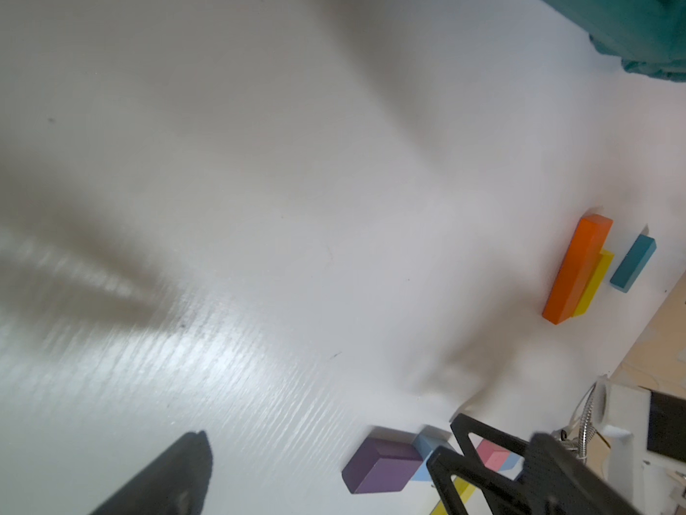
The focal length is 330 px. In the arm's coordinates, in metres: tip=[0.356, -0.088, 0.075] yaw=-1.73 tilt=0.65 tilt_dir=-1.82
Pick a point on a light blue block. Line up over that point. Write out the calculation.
Light blue block: pixel (640, 252)
Where the gripper would land: (283, 334)
Offset right in the image ≈ 0.402 m
Offset up in the image ≈ -0.080 m (measured in the arm's xy plane; from this camera angle, the point appears above the landing spot)
Image right, in the arm's axes = (cos(yaw), sin(yaw)) = (cos(-1.73), sin(-1.73)) = (-0.159, -0.987)
Image up, in the arm's axes = (-sin(yaw), cos(yaw)) = (0.987, -0.159)
Move = offset right × image right + offset up × image up = 0.402 × (-0.159, -0.987) + (-0.080) × (0.987, -0.159) = (-0.143, -0.384) m
New position = tip + move = (0.356, -0.088) + (-0.143, -0.384) = (0.213, -0.472) m
Distance to move = √((-0.143)² + (-0.384)²) = 0.410 m
Already lined up (within 0.02 m)? 0.410 ≥ 0.02, so no
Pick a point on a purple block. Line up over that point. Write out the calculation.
Purple block: pixel (383, 464)
Where the gripper would land: (283, 334)
Offset right in the image ≈ 0.046 m
Offset up in the image ≈ -0.115 m
Image right, in the arm's axes = (cos(yaw), sin(yaw)) = (cos(-1.73), sin(-1.73)) = (-0.159, -0.987)
Image up, in the arm's axes = (-sin(yaw), cos(yaw)) = (0.987, -0.159)
Move = offset right × image right + offset up × image up = 0.046 × (-0.159, -0.987) + (-0.115) × (0.987, -0.159) = (-0.121, -0.027) m
New position = tip + move = (0.356, -0.088) + (-0.121, -0.027) = (0.235, -0.115) m
Distance to move = √((-0.121)² + (-0.027)²) = 0.124 m
Already lined up (within 0.02 m)? 0.124 ≥ 0.02, so no
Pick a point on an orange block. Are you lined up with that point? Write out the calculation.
Orange block: pixel (578, 264)
Where the gripper would land: (283, 334)
Offset right in the image ≈ 0.242 m
Offset up in the image ≈ -0.042 m (measured in the arm's xy plane; from this camera angle, the point appears above the landing spot)
Image right, in the arm's axes = (cos(yaw), sin(yaw)) = (cos(-1.73), sin(-1.73)) = (-0.159, -0.987)
Image up, in the arm's axes = (-sin(yaw), cos(yaw)) = (0.987, -0.159)
Move = offset right × image right + offset up × image up = 0.242 × (-0.159, -0.987) + (-0.042) × (0.987, -0.159) = (-0.080, -0.232) m
New position = tip + move = (0.356, -0.088) + (-0.080, -0.232) = (0.276, -0.320) m
Distance to move = √((-0.080)² + (-0.232)²) = 0.245 m
Lined up (within 0.02 m)? 0.245 ≥ 0.02, so no
